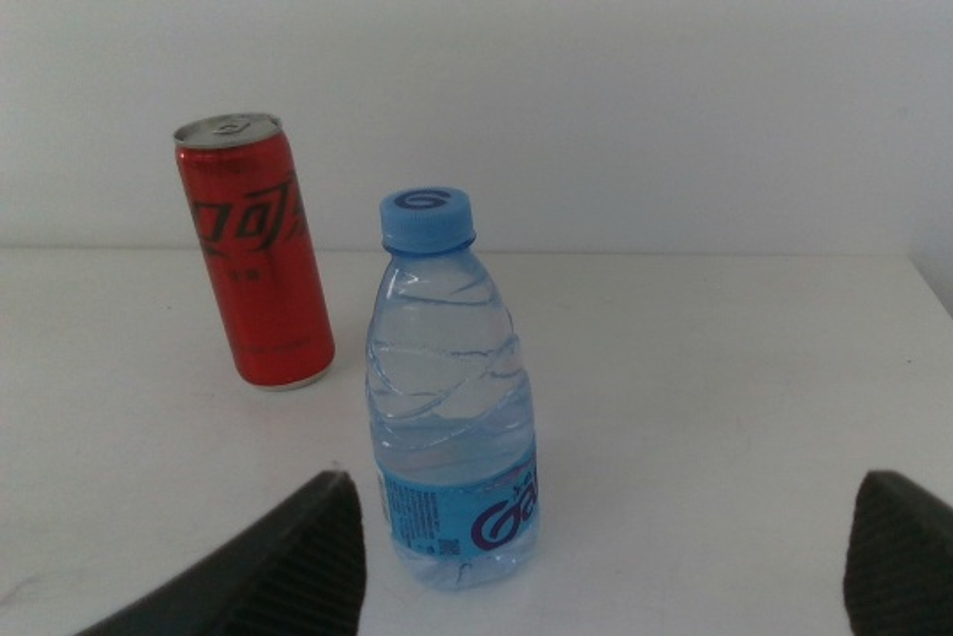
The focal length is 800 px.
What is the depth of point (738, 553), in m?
0.351
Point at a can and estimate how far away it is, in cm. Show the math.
Pixel: (258, 251)
Edge pixels: (223, 116), (290, 383)
Apparent span = √((290 − 223)² + (383 − 116)²) = 275 px
Real span ≈ 15.4 cm
Depth = focal length × real span ÷ apparent span = 800 × 15.4 ÷ 275 = 44.8 cm
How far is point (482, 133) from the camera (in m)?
0.608
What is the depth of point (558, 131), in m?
0.603
